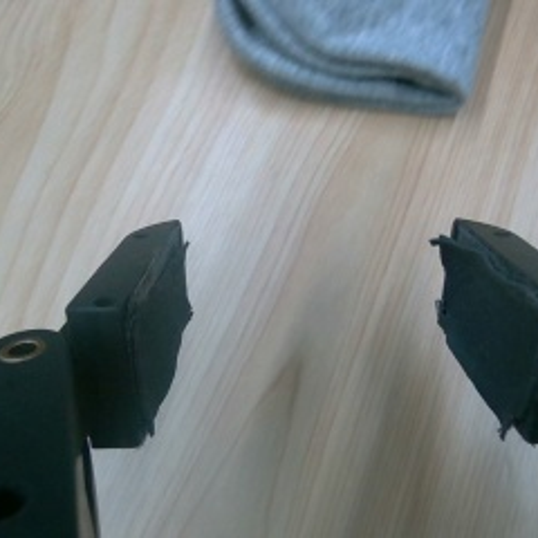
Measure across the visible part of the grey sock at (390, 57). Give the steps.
Actual size ≈ 7.5 cm
Opposite edges: (240, 57), (476, 57)
Size in the image = 476 - 240 = 236 px
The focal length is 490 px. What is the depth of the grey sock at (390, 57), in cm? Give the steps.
Depth = focal length × actual size / size in the image = 490 × 7.5 / 236 = 15.6 cm
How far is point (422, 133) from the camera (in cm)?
15.1
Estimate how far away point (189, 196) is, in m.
0.156
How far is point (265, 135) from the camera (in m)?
0.160
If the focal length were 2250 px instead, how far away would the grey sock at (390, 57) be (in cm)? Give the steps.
Depth = focal length × actual size / size in the image = 2250 × 7.5 / 236 = 71.5 cm
